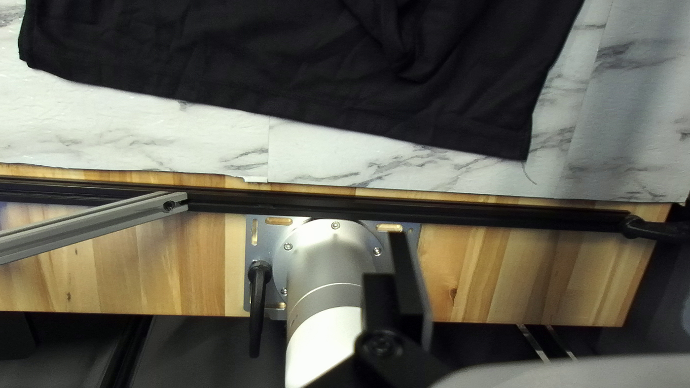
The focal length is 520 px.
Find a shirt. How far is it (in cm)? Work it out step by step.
Location: (272, 51)
Opposite edges: (29, 66), (551, 66)
Span in pixels = 551 − 29 = 522 px
Real span ≈ 47.0 cm
Depth = focal length × real span / span in pixels = 520 × 47.0 / 522 = 46.8 cm
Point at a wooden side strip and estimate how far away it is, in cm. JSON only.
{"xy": [125, 258], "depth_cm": 55.6}
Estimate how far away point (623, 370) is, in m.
0.078
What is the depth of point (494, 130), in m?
0.514
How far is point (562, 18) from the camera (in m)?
0.470
